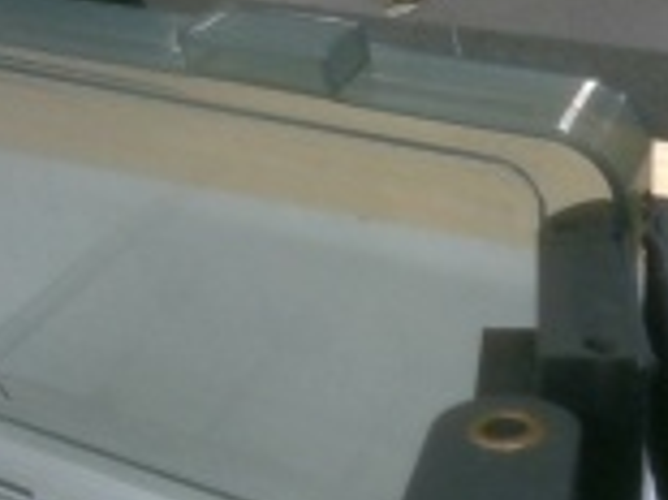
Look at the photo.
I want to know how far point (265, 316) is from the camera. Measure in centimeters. 18.0 cm
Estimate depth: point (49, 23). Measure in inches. 6.1 in
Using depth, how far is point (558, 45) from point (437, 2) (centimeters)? 28.7 cm
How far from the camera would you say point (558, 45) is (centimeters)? 158.1 cm
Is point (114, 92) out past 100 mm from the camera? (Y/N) Y
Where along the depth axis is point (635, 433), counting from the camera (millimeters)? 74 mm
